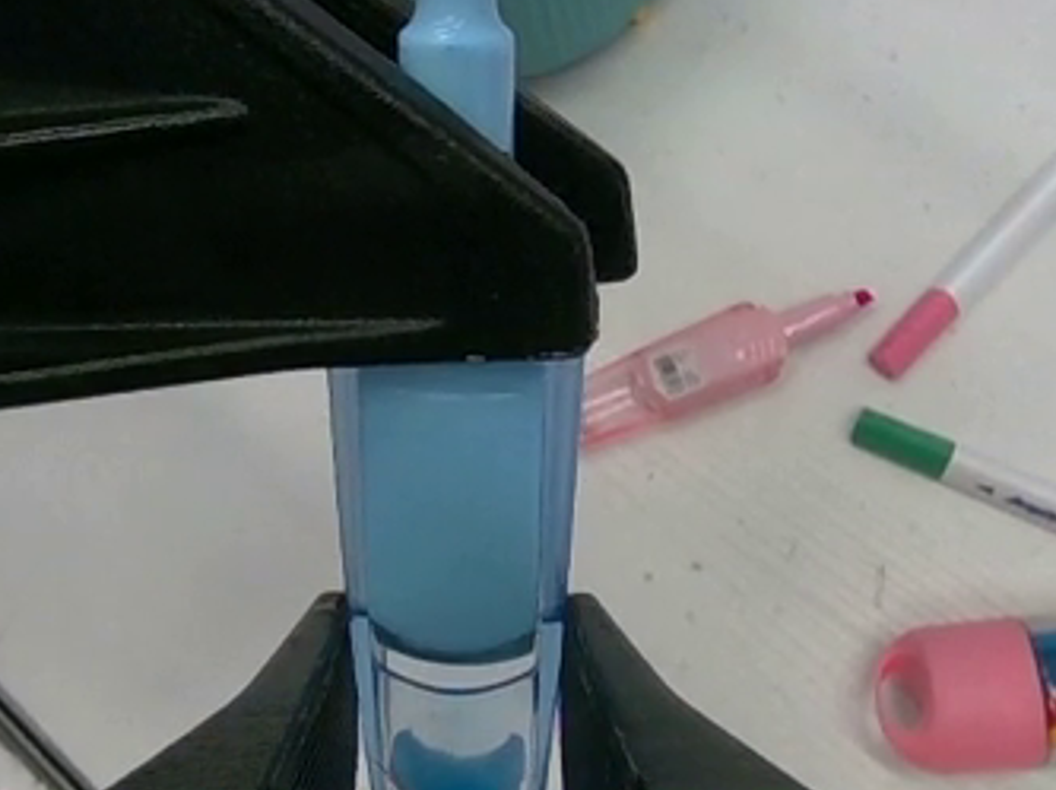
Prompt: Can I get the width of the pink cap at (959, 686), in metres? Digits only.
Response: 0.044

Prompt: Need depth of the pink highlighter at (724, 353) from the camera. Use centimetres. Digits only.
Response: 40.0

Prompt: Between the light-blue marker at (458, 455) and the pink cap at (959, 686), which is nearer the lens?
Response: light-blue marker

